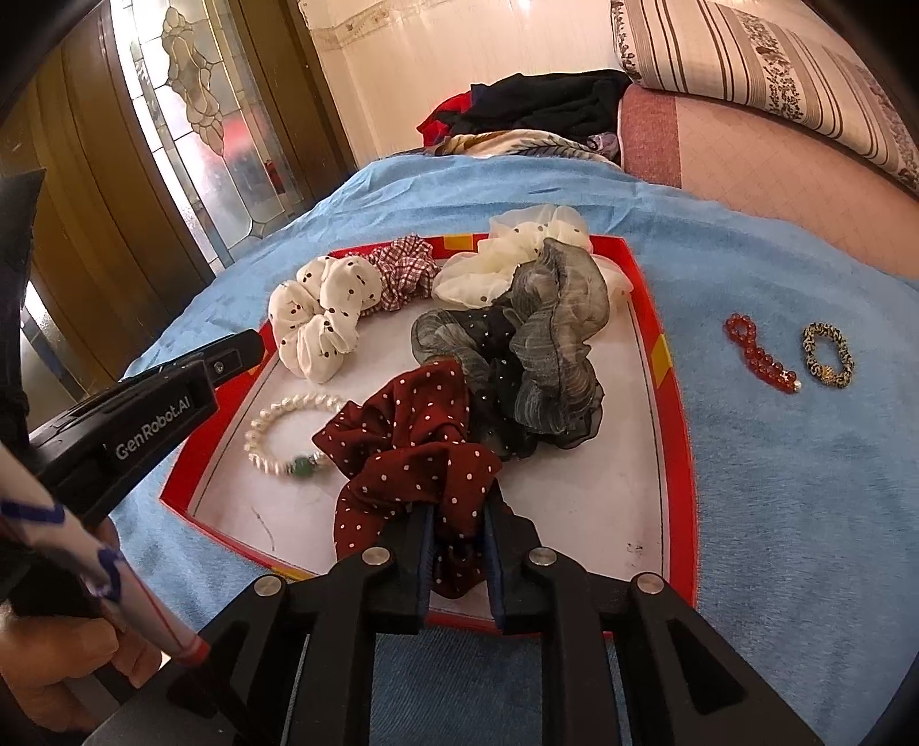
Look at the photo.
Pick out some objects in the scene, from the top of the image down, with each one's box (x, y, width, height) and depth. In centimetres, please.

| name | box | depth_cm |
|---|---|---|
| cream sheer scrunchie | [433, 205, 160, 104] | 21.8 |
| red and white tray | [161, 234, 537, 396] | 13.3 |
| red checkered scrunchie | [362, 234, 77, 82] | 23.5 |
| black sheer scrunchie | [412, 239, 197, 221] | 12.3 |
| cream sheer scrunchie | [269, 256, 113, 127] | 22.5 |
| white pearl bracelet | [244, 393, 101, 84] | 16.8 |

